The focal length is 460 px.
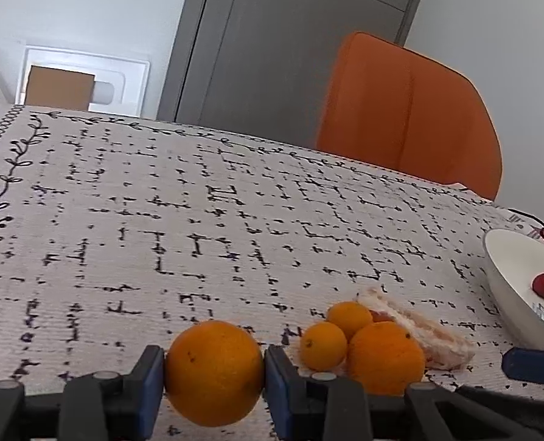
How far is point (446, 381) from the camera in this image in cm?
25.1

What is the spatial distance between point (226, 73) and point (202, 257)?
1486mm

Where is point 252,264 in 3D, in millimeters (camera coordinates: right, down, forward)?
(-12, 28, 283)

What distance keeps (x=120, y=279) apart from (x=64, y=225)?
0.205 feet

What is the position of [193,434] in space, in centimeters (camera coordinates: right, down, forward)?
(-3.1, 8.7, 16.9)

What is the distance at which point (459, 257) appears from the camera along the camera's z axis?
40.8cm

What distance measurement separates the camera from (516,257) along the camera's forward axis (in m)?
0.411

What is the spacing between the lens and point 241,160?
17.04 inches

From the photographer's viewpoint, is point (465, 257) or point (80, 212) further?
point (465, 257)

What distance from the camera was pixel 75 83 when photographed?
1.457 metres

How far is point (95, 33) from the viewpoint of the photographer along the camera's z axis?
1.438 m

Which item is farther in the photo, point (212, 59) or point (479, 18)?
point (212, 59)

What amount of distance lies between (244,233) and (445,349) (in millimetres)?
156

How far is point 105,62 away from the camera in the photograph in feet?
4.871

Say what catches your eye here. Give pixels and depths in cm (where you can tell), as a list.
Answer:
- patterned tablecloth (159,221): 29.4 cm
- plate (519,287)
- orange chair (410,114): 87.4 cm
- peeled grapefruit segment (433,341): 25.2 cm

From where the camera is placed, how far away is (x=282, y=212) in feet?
1.188

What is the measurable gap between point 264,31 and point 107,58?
22.97 inches

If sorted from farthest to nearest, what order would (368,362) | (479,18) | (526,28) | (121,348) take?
(479,18)
(526,28)
(368,362)
(121,348)
